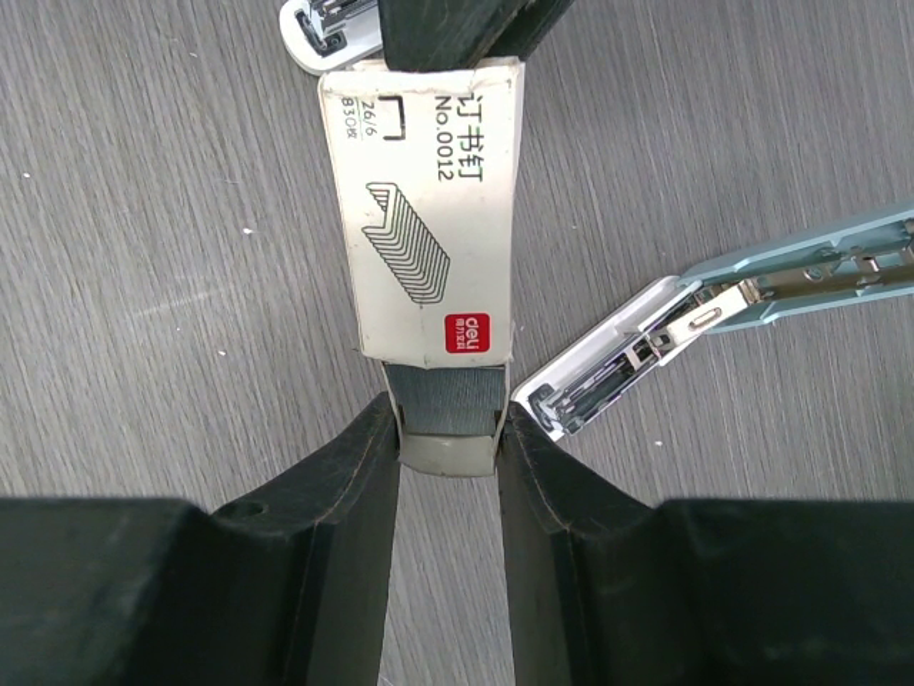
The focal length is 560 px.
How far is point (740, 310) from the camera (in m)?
0.230
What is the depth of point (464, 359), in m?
0.110
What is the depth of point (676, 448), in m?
0.277
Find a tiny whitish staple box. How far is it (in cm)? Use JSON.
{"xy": [423, 143], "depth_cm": 8.9}
